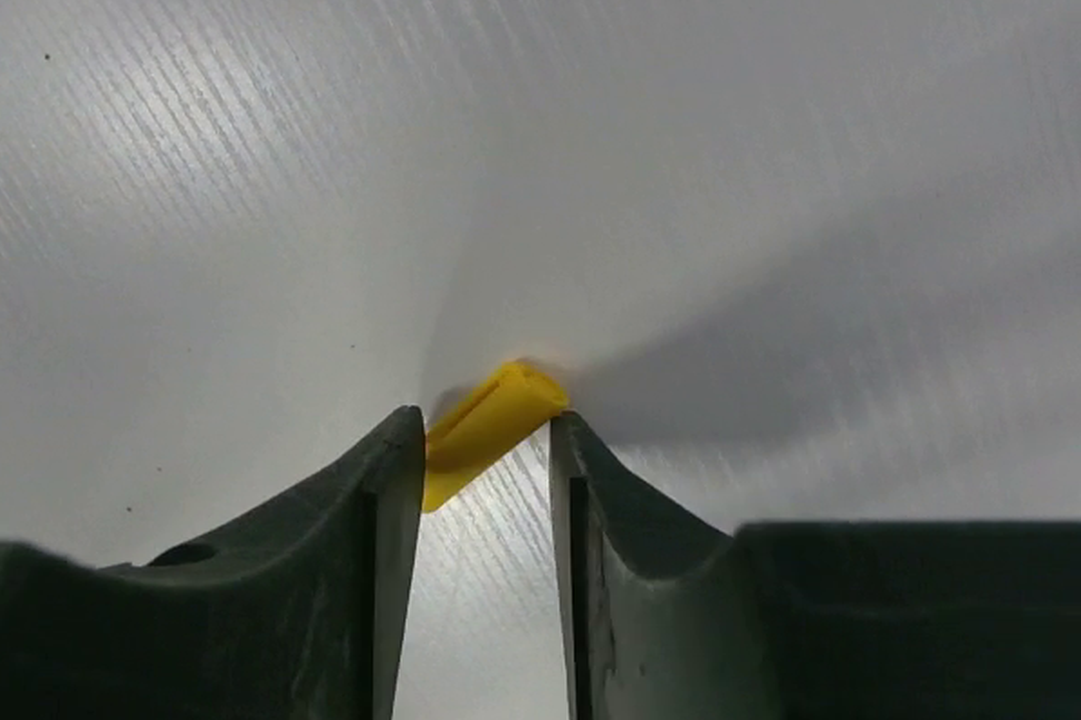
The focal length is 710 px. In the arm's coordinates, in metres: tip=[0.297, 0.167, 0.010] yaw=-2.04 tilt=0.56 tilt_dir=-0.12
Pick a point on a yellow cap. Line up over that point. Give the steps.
Yellow cap: at (520, 398)
Going straight down, the gripper lands at: (500, 418)
Gap right in the picture: about 0.004 m
Gap up in the picture: about 0.007 m
Picture right, in the arm's axes = (cos(yaw), sin(yaw)) = (cos(-2.04), sin(-2.04)) = (-0.452, -0.892)
Picture up, in the arm's axes = (-sin(yaw), cos(yaw)) = (0.892, -0.452)
Move = gap right * picture right + gap up * picture up = 0.004 * (-0.452, -0.892) + 0.007 * (0.892, -0.452) = (0.004, -0.007) m
Target = tip + move = (0.297, 0.167) + (0.004, -0.007) = (0.301, 0.160) m
Distance to move = sqrt(0.004^2 + (-0.007)^2) = 0.008 m
Lined up before moving (within 0.02 m)? 0.008 < 0.02, so yes
